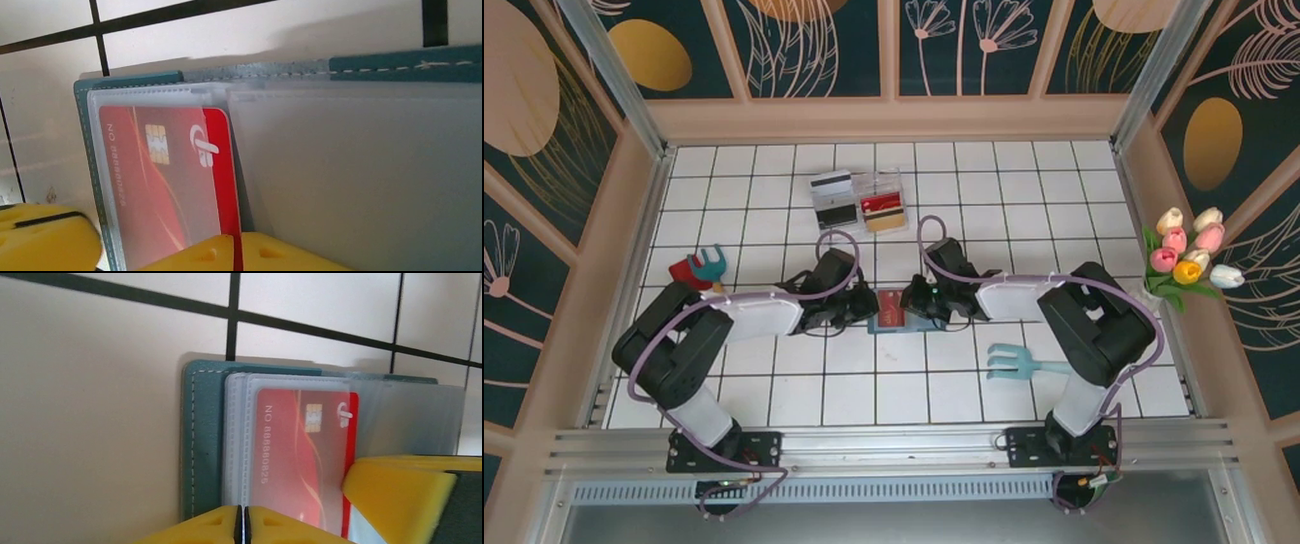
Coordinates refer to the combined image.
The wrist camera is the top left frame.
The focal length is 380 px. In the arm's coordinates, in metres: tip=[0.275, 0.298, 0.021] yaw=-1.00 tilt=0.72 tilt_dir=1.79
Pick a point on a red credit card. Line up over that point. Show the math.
Red credit card: pixel (159, 187)
Spot straight below the gripper: (262, 237)
Gap right in the picture ~ -0.030 m
Gap up in the picture ~ 0.009 m
Picture right, in the arm's axes = (cos(yaw), sin(yaw)) = (cos(-1.00), sin(-1.00)) = (0.540, -0.841)
Picture up, in the arm's axes = (-sin(yaw), cos(yaw)) = (0.841, 0.540)
Move = gap right * picture right + gap up * picture up = -0.030 * (0.540, -0.841) + 0.009 * (0.841, 0.540) = (-0.009, 0.030) m
Target = tip + move = (0.275, 0.298) + (-0.009, 0.030) = (0.266, 0.328) m
Length of the move = sqrt((-0.009)**2 + 0.030**2) = 0.031 m
Lined up to begin with (within 0.02 m)? 0.031 >= 0.02, so no
